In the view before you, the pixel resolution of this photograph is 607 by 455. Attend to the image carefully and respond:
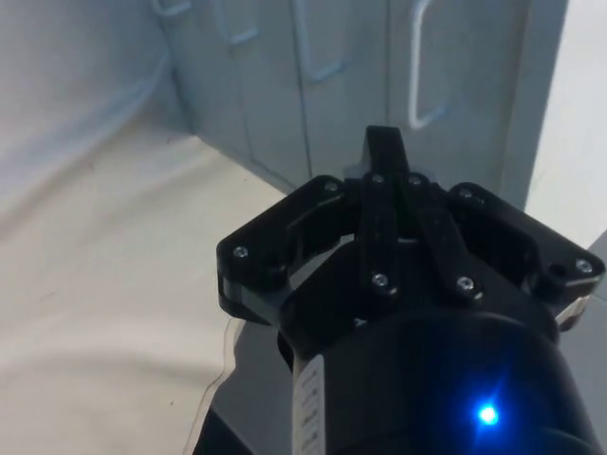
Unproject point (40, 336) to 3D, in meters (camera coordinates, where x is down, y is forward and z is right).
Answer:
(0.093, 0.549, -0.250)

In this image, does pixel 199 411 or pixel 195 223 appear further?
pixel 199 411

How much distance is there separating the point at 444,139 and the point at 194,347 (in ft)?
1.629

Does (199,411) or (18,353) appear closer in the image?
(18,353)

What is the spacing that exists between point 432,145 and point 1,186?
33.9 centimetres

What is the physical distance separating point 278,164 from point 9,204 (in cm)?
21.8

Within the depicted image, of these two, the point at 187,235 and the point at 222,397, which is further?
the point at 222,397

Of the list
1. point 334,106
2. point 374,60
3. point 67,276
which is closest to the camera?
point 374,60

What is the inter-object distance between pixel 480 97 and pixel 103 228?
38.8 centimetres

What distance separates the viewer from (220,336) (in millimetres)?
735

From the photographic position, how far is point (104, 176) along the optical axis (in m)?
0.513

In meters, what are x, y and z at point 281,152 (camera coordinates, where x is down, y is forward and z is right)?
(-0.065, 0.439, -0.019)

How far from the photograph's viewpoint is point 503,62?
244mm

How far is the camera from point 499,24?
236 mm

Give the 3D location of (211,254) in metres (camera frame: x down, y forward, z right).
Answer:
(0.019, 0.653, -0.107)

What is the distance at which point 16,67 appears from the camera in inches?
16.58

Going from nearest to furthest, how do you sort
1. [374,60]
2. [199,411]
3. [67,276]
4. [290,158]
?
[374,60] < [290,158] < [67,276] < [199,411]

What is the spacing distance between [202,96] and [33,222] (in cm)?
17.7

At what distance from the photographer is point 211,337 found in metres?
0.722

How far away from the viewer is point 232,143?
0.500m

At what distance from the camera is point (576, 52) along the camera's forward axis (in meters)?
0.232

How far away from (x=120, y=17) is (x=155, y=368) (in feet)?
1.306

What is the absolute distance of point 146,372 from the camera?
67.5cm
